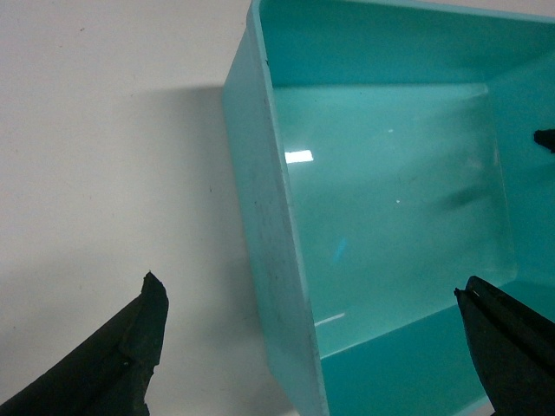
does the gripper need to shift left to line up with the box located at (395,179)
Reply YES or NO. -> NO.
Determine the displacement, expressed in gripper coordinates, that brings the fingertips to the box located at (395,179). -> Right by 0.089 metres / down by 0.058 metres / forward by 0.204 metres.
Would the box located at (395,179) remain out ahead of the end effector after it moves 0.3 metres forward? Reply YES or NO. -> NO.
